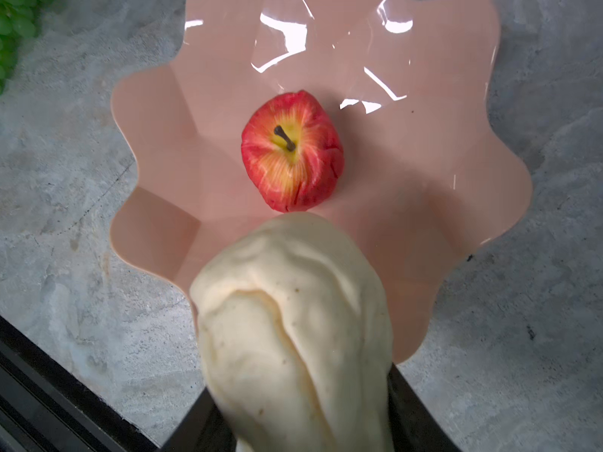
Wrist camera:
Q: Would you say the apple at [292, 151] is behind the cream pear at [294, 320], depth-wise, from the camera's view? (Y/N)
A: Y
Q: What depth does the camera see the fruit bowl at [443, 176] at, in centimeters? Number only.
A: 16.0
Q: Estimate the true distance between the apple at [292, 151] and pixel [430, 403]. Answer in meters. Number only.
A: 0.190
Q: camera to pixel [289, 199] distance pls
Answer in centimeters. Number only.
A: 15.3
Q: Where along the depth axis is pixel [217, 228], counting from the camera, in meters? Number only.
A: 0.200
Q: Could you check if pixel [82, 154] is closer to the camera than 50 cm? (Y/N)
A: Y
